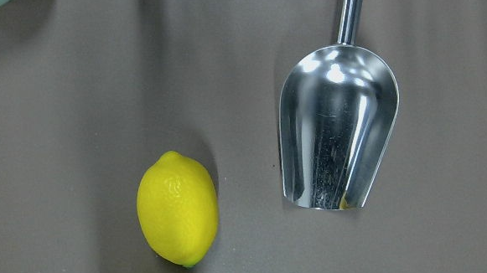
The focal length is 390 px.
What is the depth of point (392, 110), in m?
0.320
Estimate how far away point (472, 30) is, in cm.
35.8
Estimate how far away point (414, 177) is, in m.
0.353
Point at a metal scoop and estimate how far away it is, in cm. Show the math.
Position in the image: (339, 97)
Opposite edges: (305, 57), (396, 88)
Span in pixels = √((396 − 305)² + (88 − 57)²) = 96 px
True span ≈ 7.8 cm
Depth = focal length × true span / span in pixels = 390 × 7.8 / 96 = 31.7 cm
